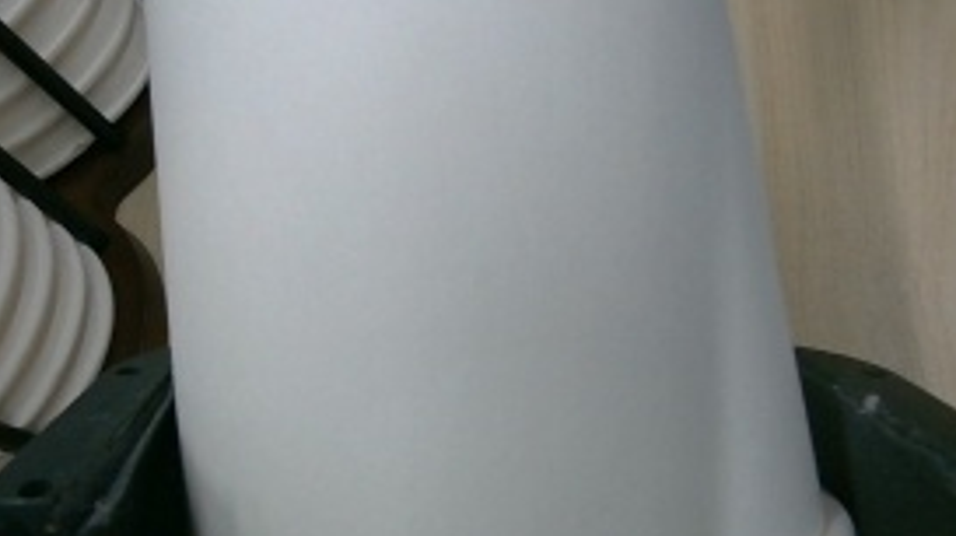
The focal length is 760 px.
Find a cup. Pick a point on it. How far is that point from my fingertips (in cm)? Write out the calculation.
Where the fingertips would meet: at (496, 376), depth ≈ 11.2 cm
Cup: at (474, 296), depth ≈ 6.3 cm
Ahead = object depth − fingertip depth = 6.3 − 11.2 = -4.9 cm
Right of the fingertips ≈ -0.6 cm
Down from the fingertips ≈ -1.0 cm
Distance = √(ahead² + right² + down²) = √((-4.9)² + (-0.6)² + (-1.0)²) = 5.0 cm
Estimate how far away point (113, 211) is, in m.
0.238
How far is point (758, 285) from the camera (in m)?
0.073
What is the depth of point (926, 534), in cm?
6.8
